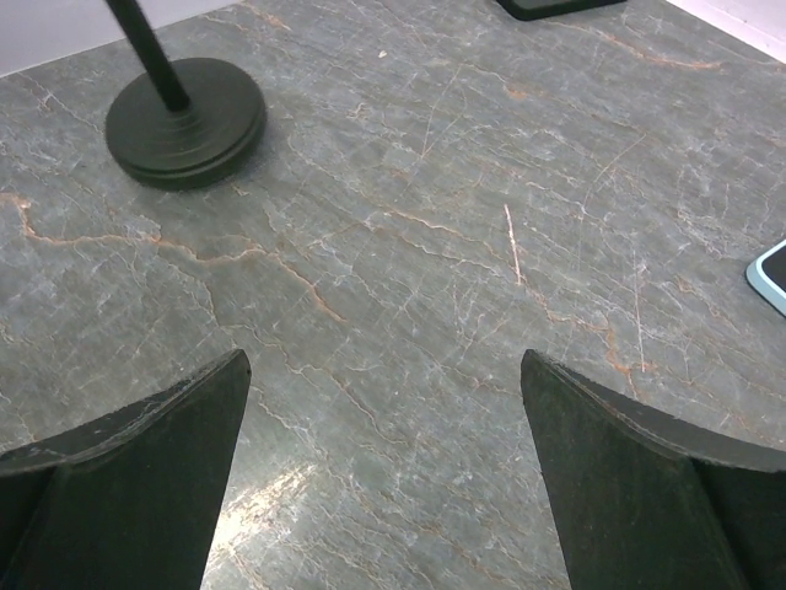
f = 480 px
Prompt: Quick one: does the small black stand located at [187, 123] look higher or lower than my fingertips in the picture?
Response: higher

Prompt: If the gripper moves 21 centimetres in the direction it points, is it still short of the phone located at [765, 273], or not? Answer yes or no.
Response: no

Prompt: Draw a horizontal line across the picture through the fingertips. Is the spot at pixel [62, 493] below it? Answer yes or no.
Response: yes

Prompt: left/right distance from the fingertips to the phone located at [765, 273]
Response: 25.0 centimetres right

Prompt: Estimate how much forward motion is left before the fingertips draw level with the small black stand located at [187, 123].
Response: approximately 22.3 centimetres

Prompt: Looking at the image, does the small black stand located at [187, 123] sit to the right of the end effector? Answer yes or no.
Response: no

